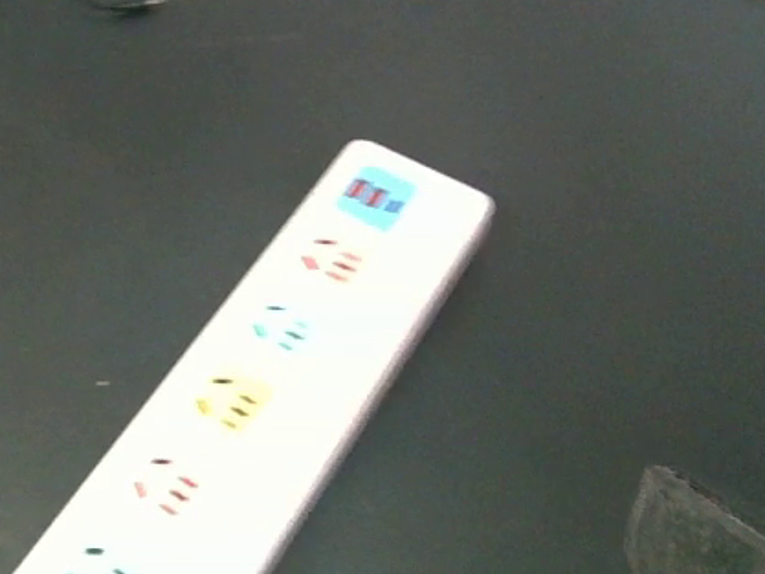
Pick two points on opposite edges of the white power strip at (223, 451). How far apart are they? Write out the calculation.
Actual size ≈ 7.9 cm
Edges: (152, 396), (303, 513)
Size in pixels = sqrt((303 - 152)^2 + (513 - 396)^2) = 191 px
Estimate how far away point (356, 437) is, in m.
0.32
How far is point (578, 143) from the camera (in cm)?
39.8
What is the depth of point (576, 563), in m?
0.29
